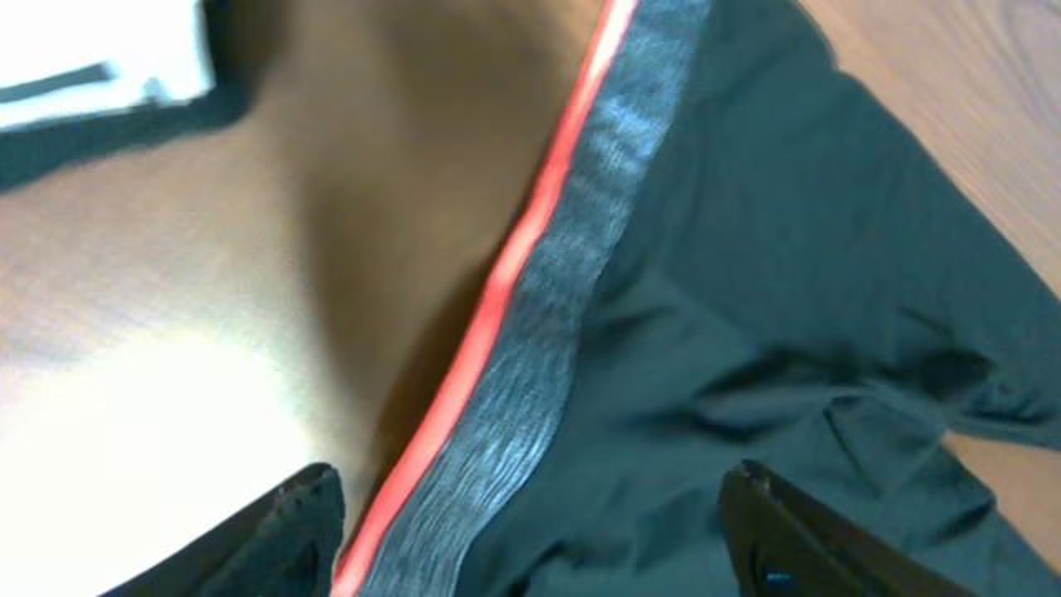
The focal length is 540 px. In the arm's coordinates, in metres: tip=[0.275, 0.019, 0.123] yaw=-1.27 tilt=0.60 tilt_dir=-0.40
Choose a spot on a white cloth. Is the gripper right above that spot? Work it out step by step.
White cloth: pixel (130, 40)
Where the gripper would land: (397, 379)
Error right in the image ≈ -0.070 m
Error up in the image ≈ 0.086 m
Image right, in the arm's axes = (cos(yaw), sin(yaw)) = (cos(-1.27), sin(-1.27)) = (0.296, -0.955)
Image up, in the arm's axes = (-sin(yaw), cos(yaw)) = (0.955, 0.296)
Move = error right × image right + error up × image up = -0.070 × (0.296, -0.955) + 0.086 × (0.955, 0.296) = (0.061, 0.092) m
Goal = tip + move = (0.275, 0.019) + (0.061, 0.092) = (0.336, 0.111) m
Distance to move = √(0.061² + 0.092²) = 0.110 m
Lined up (within 0.02 m)? 0.110 ≥ 0.02, so no
